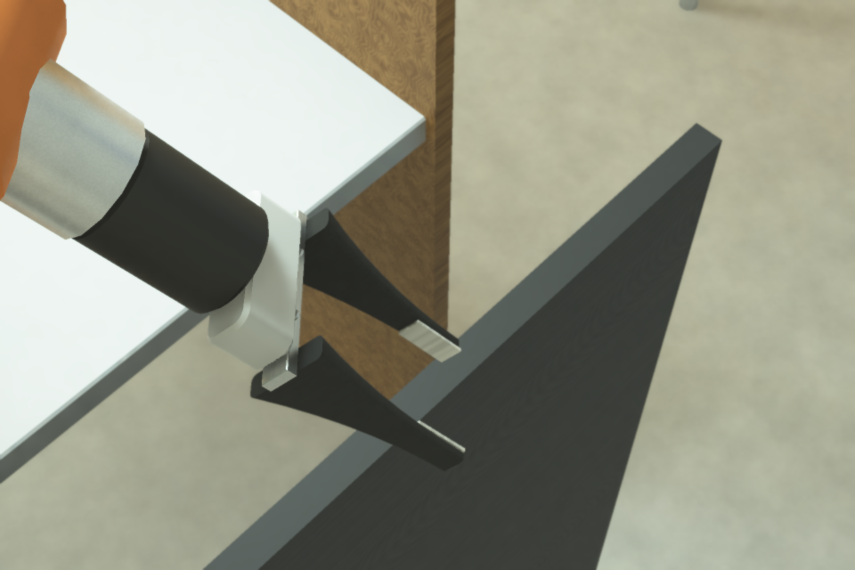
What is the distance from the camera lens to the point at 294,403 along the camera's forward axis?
549mm

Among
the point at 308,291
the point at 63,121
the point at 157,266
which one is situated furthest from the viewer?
the point at 308,291

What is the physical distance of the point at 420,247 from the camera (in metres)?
1.18

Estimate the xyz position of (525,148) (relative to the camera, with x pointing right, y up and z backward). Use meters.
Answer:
(0.133, 0.187, -1.817)

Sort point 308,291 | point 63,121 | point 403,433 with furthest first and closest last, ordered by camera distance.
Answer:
point 308,291, point 403,433, point 63,121

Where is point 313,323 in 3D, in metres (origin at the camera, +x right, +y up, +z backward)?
(-0.130, -0.044, -1.518)

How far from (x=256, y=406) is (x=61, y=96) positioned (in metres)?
1.15

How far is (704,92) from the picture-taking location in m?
1.87

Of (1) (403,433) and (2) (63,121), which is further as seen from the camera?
(1) (403,433)

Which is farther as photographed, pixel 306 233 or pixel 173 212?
pixel 306 233

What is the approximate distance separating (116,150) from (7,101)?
46 mm

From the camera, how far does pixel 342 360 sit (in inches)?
21.26

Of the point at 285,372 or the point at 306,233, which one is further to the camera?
the point at 306,233

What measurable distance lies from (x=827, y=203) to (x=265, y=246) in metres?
1.38

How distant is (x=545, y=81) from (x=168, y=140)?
0.96m

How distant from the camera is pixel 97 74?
41.22 inches

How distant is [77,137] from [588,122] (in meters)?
1.42

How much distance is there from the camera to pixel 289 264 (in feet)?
1.80

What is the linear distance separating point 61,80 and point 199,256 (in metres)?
0.08

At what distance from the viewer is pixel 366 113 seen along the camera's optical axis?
1.02 metres

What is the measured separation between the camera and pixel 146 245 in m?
0.50

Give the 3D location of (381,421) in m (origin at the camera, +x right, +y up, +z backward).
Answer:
(-0.020, -0.058, -0.565)

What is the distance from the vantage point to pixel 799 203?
176.6 centimetres
